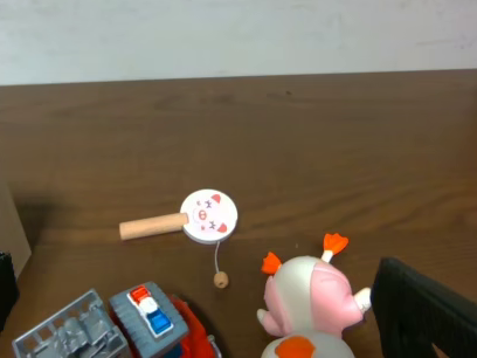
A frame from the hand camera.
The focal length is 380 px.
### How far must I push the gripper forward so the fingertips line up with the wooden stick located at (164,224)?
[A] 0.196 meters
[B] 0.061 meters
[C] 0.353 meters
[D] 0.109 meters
[A]

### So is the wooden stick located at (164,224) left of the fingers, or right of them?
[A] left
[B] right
[A]

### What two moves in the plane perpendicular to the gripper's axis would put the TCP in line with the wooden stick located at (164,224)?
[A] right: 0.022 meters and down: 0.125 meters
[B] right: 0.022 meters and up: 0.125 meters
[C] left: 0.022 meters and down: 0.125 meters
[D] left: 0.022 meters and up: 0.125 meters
[C]

